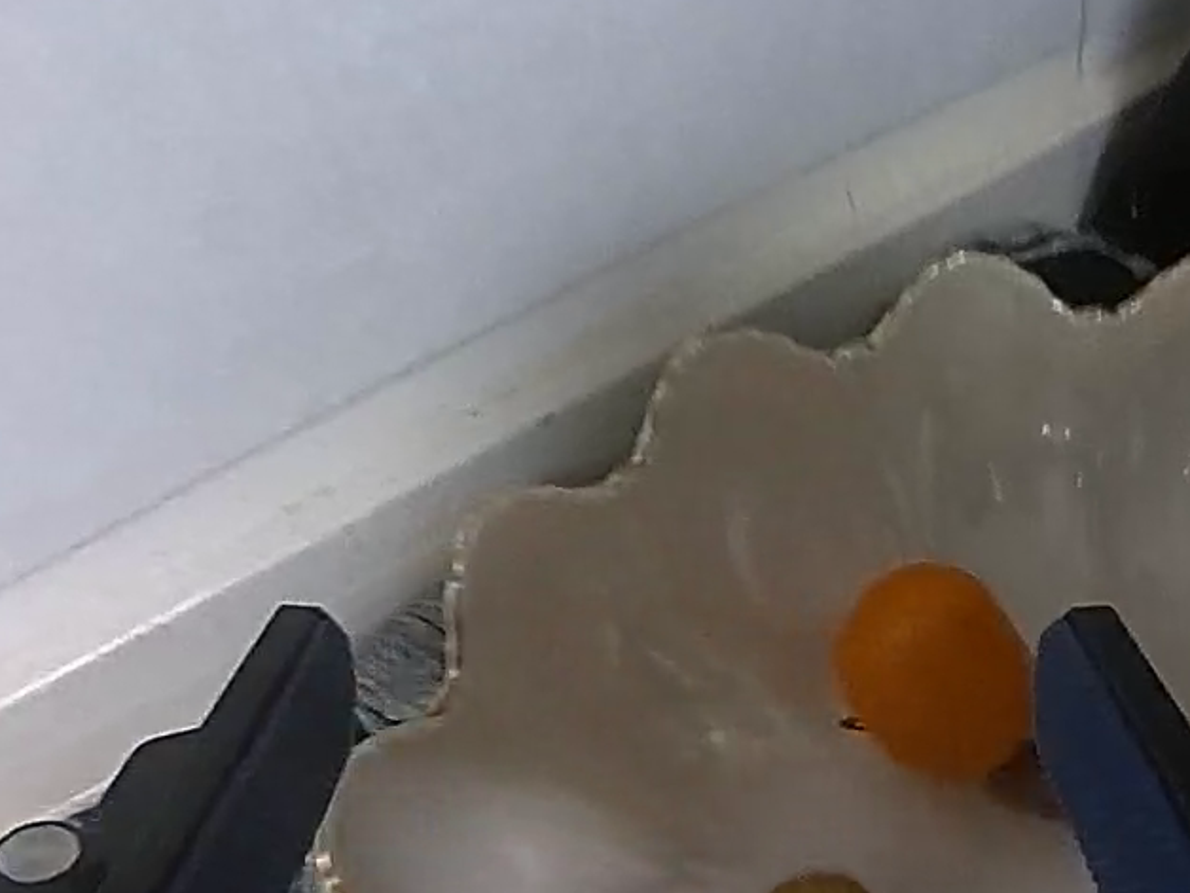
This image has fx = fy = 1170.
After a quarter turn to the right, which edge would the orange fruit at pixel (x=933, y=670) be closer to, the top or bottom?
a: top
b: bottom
b
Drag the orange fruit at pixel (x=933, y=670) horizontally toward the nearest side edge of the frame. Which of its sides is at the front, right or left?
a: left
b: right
b
